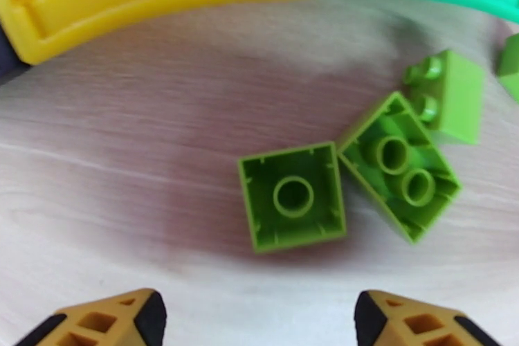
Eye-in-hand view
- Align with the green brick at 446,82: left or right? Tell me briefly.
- Right, as far as I can tell.
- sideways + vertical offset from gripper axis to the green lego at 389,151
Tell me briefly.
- About 1.8 inches to the right and 1.7 inches up.
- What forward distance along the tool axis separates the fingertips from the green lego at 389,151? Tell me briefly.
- Around 1.3 inches to go.
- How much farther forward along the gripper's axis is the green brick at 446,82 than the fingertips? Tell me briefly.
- Estimated 1.0 inches.
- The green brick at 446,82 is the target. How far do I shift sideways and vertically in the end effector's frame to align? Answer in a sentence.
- The sideways and vertical offset from the gripper's axis to the green brick at 446,82 is 2.5 inches to the right and 2.8 inches up.
